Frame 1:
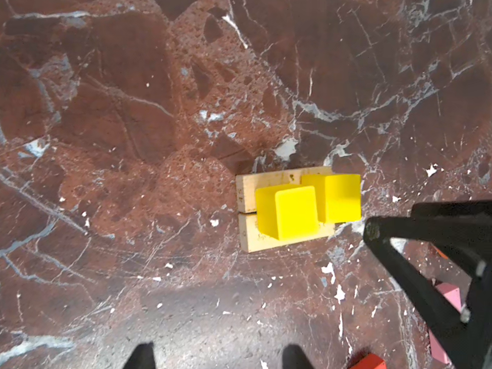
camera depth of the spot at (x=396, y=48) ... 31.2 cm
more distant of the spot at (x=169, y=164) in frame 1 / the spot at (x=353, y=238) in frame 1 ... The spot at (x=353, y=238) in frame 1
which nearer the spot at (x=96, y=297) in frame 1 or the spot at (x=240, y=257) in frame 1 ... The spot at (x=96, y=297) in frame 1
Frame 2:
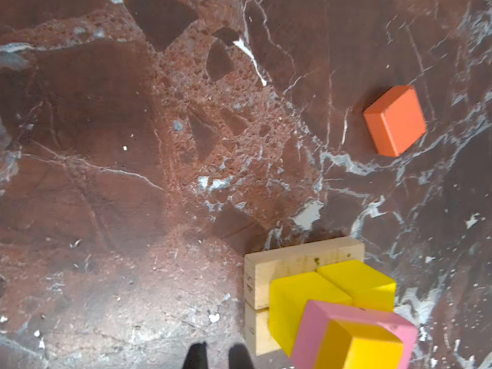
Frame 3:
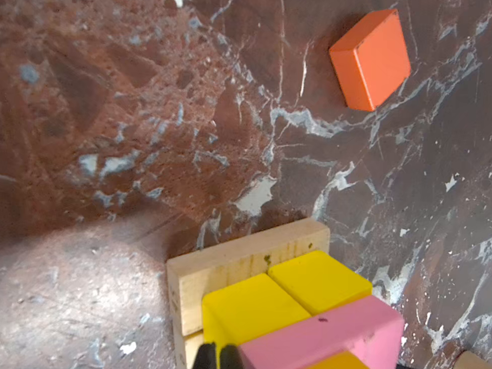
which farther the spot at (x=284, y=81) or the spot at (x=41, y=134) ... The spot at (x=284, y=81)
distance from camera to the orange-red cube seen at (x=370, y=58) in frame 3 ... 14.7 cm
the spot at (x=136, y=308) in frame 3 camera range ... 13.4 cm
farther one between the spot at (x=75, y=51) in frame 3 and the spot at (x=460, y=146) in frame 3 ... The spot at (x=460, y=146) in frame 3
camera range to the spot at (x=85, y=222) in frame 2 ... 15.4 cm
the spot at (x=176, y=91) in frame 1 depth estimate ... 23.2 cm
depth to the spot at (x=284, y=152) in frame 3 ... 15.5 cm
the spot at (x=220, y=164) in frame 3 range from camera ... 13.8 cm
